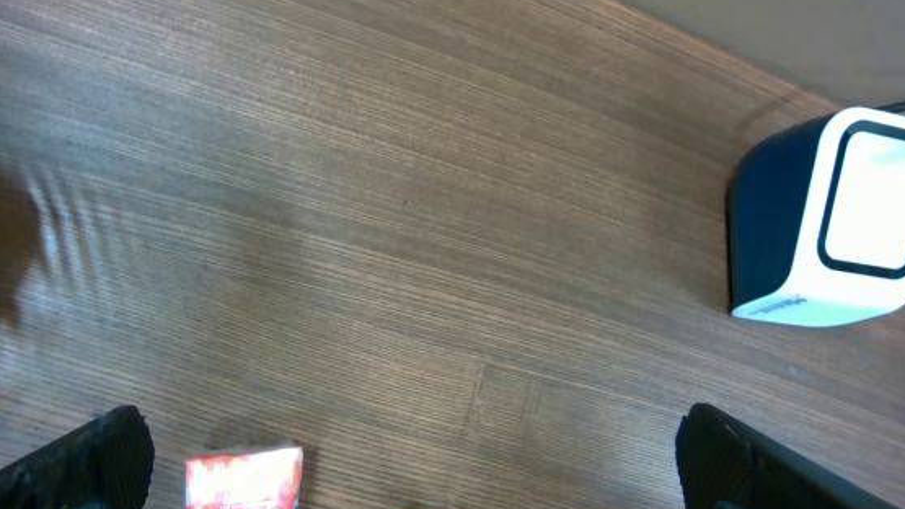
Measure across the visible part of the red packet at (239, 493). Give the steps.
Physical span ~ 4.8 cm
Endpoints: (186, 493), (297, 493)
Span in pixels = 297 - 186 = 111 px
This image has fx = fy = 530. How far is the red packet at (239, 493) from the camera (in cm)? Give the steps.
Distance = focal length * physical span / span in pixels = 530 * 4.8 / 111 = 22.9 cm
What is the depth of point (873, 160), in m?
0.295
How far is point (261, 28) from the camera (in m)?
0.324
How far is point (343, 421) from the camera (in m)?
0.282
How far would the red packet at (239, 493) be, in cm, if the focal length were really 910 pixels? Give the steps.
Distance = focal length * physical span / span in pixels = 910 * 4.8 / 111 = 39.4 cm
